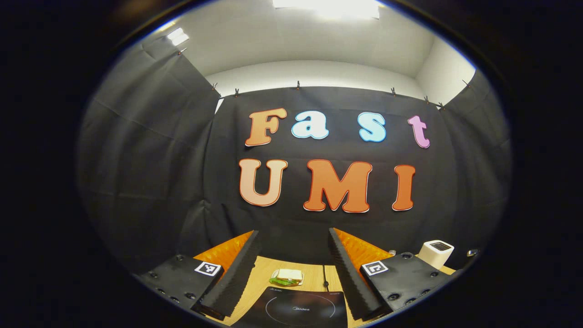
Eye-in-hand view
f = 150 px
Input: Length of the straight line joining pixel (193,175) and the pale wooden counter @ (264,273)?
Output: approx. 68.2 cm
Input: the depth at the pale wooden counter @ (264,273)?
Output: approx. 45.4 cm
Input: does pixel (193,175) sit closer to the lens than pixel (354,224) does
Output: no
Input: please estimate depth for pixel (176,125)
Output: approx. 56.7 cm
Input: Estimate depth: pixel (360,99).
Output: approx. 74.5 cm
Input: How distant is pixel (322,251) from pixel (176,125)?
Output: approx. 107.2 cm
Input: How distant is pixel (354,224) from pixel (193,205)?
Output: approx. 84.3 cm
